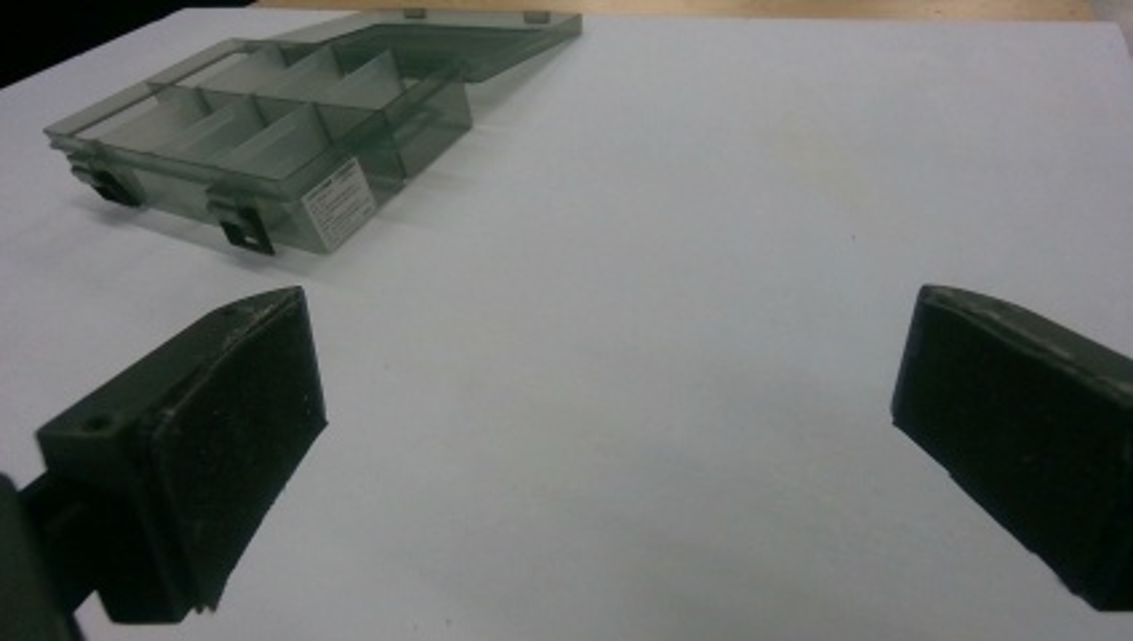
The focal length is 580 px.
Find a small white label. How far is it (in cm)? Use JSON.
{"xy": [340, 204], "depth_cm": 26.3}
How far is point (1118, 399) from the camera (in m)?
0.06
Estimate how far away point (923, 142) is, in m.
0.25
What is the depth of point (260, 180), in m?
0.24
